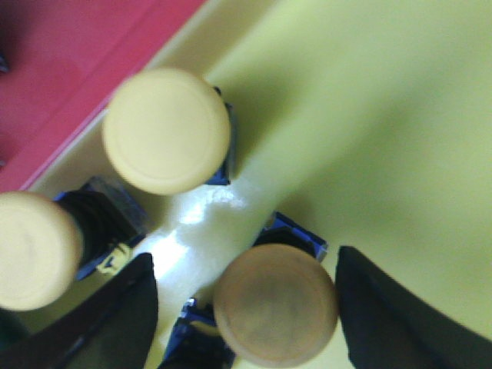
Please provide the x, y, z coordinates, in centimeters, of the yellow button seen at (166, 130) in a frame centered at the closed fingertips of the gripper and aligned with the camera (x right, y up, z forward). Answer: [-2.6, 4.6, -0.2]
